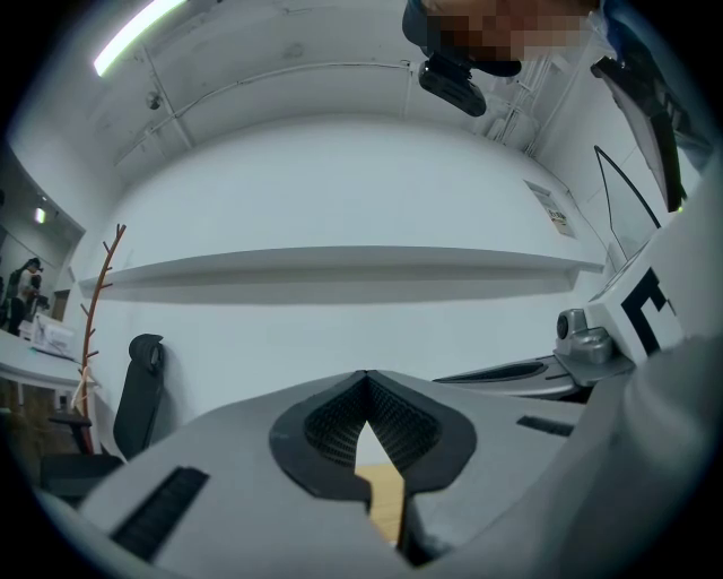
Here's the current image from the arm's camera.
Kindly provide the distance between pixel x=459, y=258 and pixel x=237, y=190. Answer in centimetres. Roughly is fine. Don't use digits. Answer: One hundred twelve centimetres.
What's the depth to pixel x=451, y=350? Answer in centimetres. Roughly is fine. Don't use digits. Answer: Sixty-one centimetres.
Give the depth of pixel x=237, y=190 relative to the camera. Answer in centimetres. Roughly is fine. Don't use digits. Answer: Sixty-nine centimetres.
Order pixel x=228, y=260 and pixel x=464, y=189 by distance to the camera: which is closest? Answer: Pixel x=228, y=260.
